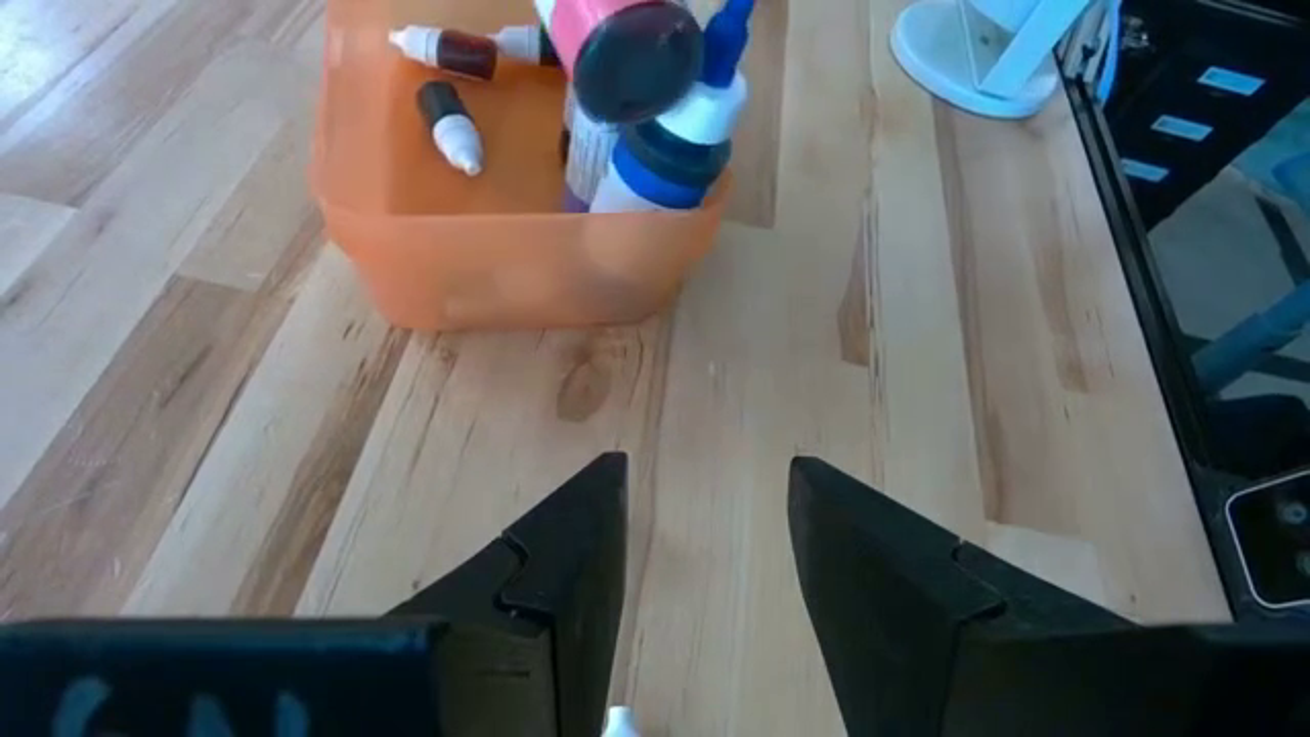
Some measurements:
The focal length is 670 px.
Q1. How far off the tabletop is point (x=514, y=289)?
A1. Its height is 3 centimeters.

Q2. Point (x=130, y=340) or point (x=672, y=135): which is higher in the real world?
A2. Point (x=672, y=135) is higher.

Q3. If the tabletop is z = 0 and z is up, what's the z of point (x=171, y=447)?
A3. It's 0 centimeters up.

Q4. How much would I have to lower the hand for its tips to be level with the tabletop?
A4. I'd estimate 11 centimeters.

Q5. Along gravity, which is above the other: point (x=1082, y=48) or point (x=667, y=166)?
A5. Point (x=667, y=166) is higher.

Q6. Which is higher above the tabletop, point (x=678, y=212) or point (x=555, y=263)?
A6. Point (x=678, y=212) is higher.

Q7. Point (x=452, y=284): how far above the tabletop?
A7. It's 3 centimeters up.

